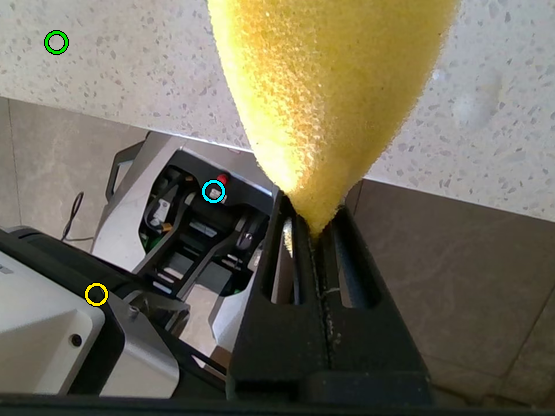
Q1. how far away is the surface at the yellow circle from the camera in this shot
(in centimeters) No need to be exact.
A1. 33

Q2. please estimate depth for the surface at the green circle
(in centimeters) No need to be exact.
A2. 22

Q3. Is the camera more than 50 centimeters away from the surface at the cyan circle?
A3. yes

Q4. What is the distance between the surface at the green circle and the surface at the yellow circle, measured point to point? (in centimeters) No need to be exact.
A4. 21

